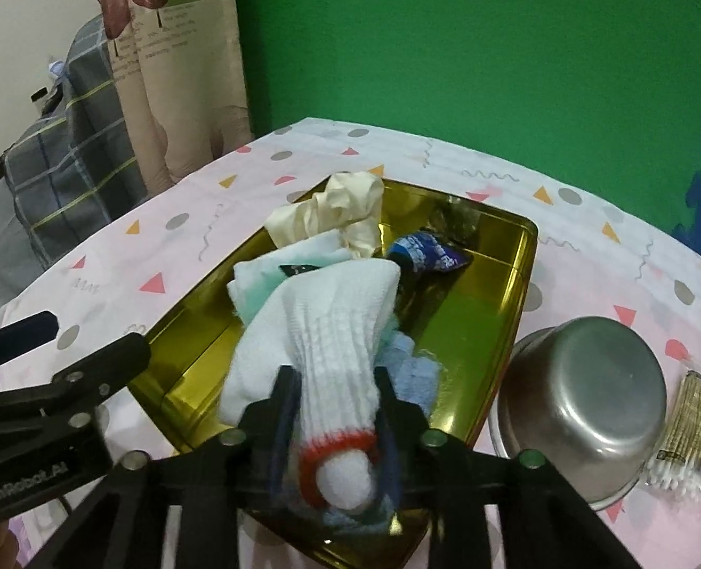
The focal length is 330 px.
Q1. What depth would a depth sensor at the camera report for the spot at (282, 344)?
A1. roughly 12.3 centimeters

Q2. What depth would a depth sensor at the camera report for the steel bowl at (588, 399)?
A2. roughly 12.0 centimeters

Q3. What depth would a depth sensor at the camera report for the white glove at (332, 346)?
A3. roughly 11.2 centimeters

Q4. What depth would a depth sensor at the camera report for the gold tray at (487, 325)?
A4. roughly 20.4 centimeters

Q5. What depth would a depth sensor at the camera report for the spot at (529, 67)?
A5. roughly 27.5 centimeters

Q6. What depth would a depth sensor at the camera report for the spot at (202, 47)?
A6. roughly 39.4 centimeters

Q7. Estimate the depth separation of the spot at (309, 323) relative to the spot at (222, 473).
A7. roughly 6.1 centimeters

